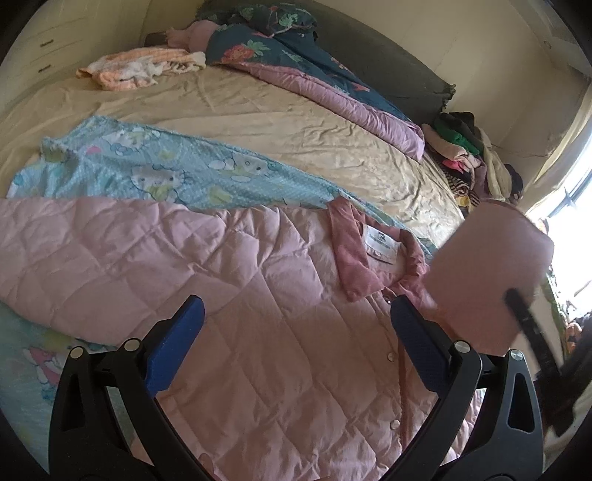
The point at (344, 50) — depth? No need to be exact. 122 centimeters
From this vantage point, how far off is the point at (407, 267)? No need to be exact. 39 centimeters
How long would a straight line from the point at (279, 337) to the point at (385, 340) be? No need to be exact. 16 centimeters
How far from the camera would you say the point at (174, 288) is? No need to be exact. 20 centimeters
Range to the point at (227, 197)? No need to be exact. 33 centimeters
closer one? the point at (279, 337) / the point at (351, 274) The point at (279, 337)
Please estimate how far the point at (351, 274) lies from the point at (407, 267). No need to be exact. 15 centimeters
